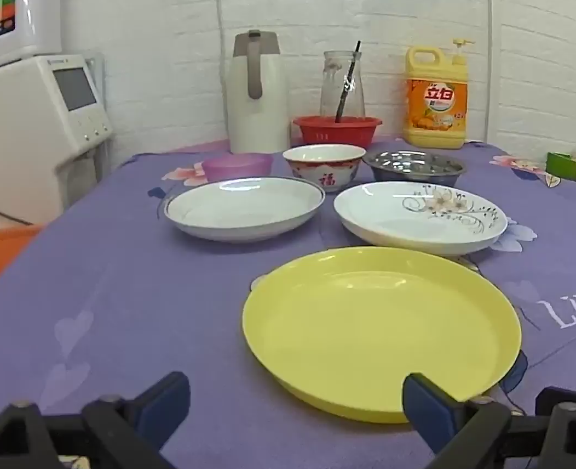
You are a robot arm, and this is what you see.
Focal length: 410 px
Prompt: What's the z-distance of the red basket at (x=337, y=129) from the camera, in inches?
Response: 30 in.

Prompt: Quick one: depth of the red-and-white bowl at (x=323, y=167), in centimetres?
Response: 51 cm.

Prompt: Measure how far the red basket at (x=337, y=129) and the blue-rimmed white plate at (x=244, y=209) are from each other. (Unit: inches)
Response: 15 in.

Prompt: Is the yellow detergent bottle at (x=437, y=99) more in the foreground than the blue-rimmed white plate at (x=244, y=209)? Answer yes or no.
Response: No.

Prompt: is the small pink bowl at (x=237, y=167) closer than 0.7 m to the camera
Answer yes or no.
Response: Yes.

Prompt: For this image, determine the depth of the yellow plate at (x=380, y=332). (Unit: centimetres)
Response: 26 cm.

